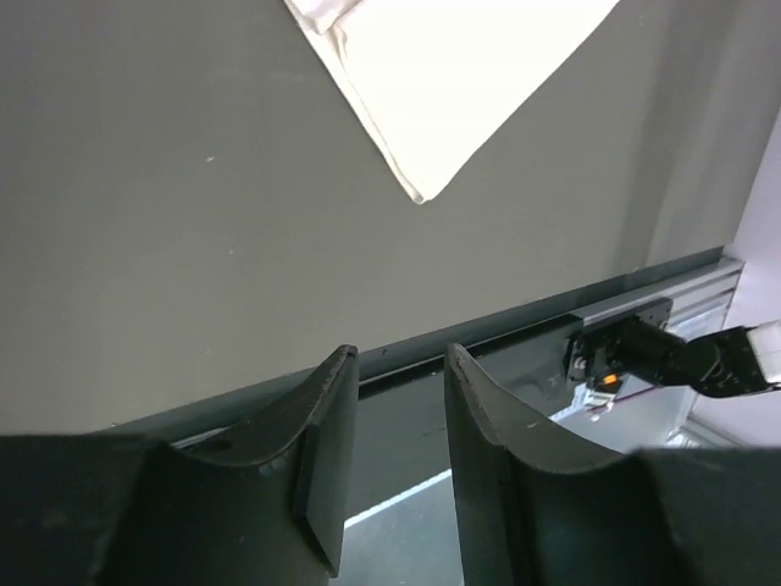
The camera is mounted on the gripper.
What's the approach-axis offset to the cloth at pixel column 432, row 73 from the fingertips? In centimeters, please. ~21.2 centimeters.
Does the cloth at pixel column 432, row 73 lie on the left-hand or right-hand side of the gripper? Right.
